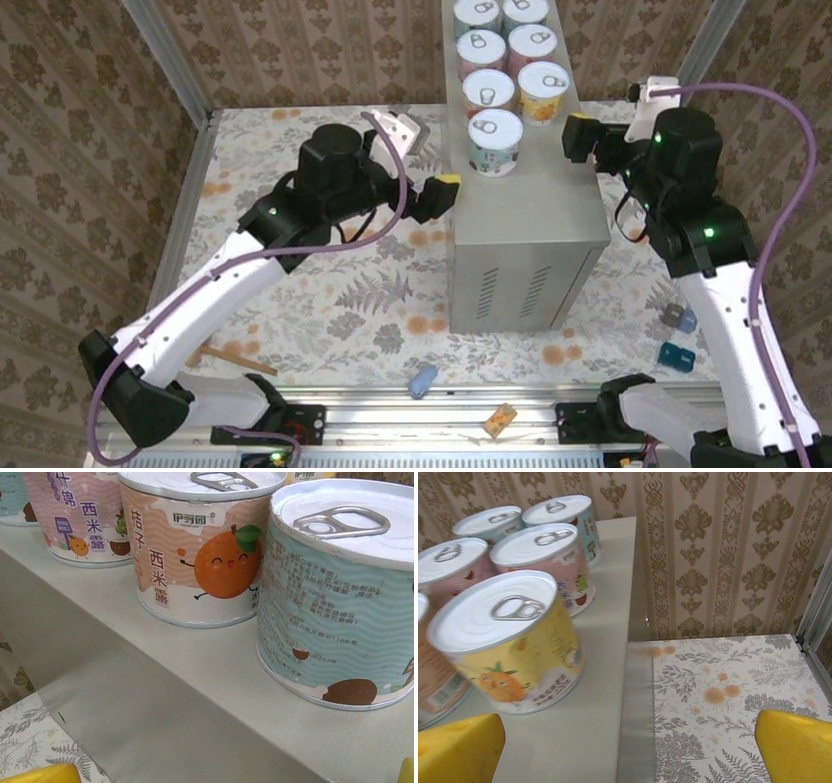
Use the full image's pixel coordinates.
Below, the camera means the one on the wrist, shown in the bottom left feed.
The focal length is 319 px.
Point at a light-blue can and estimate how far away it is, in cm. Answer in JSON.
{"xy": [369, 594], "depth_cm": 9.1}
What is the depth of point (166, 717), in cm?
16.7
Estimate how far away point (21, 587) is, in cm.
22.1
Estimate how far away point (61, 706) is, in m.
0.384
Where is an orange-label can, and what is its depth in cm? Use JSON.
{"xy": [202, 541], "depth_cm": 12.6}
